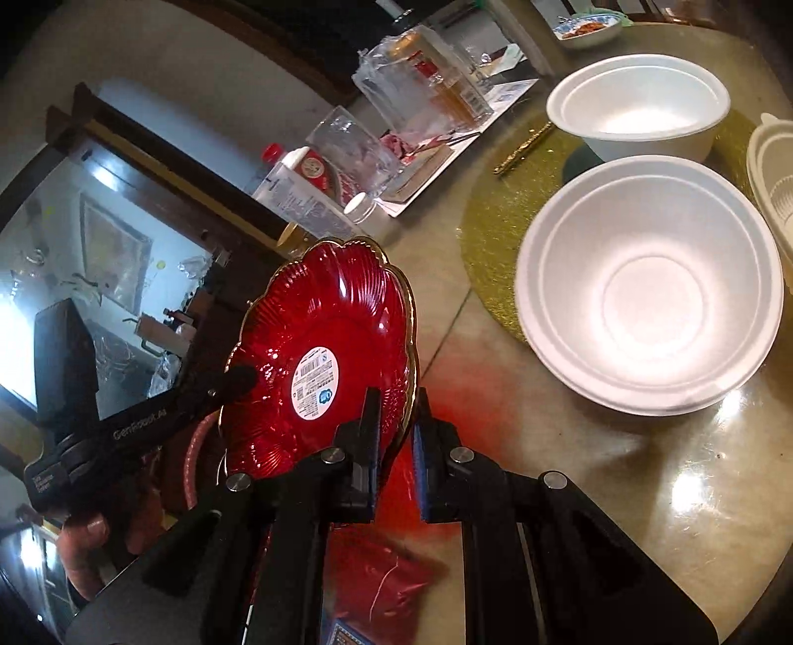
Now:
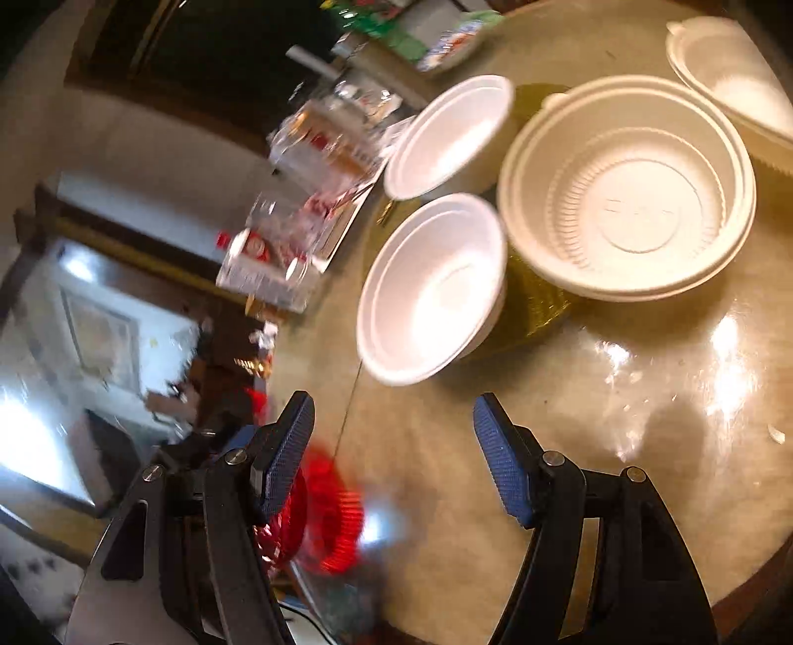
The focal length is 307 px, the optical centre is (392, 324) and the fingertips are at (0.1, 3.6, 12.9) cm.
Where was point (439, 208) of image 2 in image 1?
[652, 167]
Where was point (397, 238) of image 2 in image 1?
[587, 182]
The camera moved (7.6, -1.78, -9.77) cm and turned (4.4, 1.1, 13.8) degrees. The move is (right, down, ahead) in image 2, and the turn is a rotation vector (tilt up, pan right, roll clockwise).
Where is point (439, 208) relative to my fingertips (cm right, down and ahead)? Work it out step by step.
In image 1: (652, 167)
Lens distortion: too large to triangulate
Depth ~ 19.8 cm
Right of the camera ~ 3.2 cm
Down from the camera ~ -7.9 cm
Offset = (right, down, depth) - fingertips = (3.2, -7.9, 19.8) - (0.1, 3.6, 12.9) = (3.1, -11.5, 6.9) cm
Between the fingers? no
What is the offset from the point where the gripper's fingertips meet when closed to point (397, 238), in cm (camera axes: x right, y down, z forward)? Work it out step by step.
In image 1: (587, 182)
Lens distortion: too large to triangulate
Depth ~ 23.2 cm
Right of the camera ~ 0.4 cm
Down from the camera ~ -6.7 cm
Offset = (right, down, depth) - fingertips = (0.4, -6.7, 23.2) - (0.1, 3.6, 12.9) = (0.3, -10.3, 10.3) cm
Between the fingers? no
